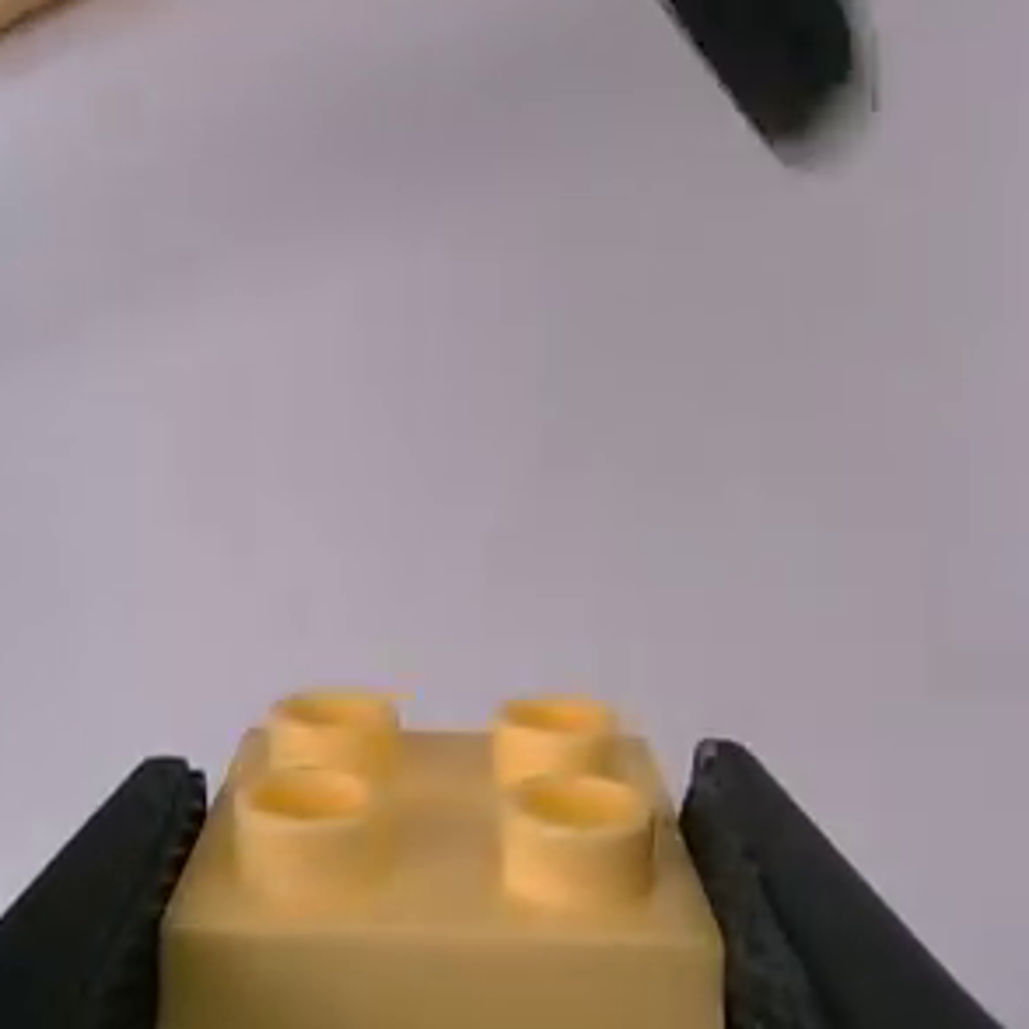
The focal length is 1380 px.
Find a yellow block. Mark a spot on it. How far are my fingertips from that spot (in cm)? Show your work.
Where the fingertips would meet: pixel (437, 827), depth ≈ 9.5 cm
Yellow block: pixel (418, 953), depth ≈ 7.6 cm
Ahead = object depth - fingertip depth = 7.6 - 9.5 = -1.9 cm
Right of the fingertips ≈ -0.1 cm
Down from the fingertips ≈ 0.0 cm
Distance = √(ahead² + right² + down²) = √((-1.9)² + (-0.1)² + 0.0²) = 1.9 cm
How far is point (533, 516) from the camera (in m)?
0.303
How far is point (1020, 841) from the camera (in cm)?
23.5
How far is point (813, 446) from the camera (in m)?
0.284
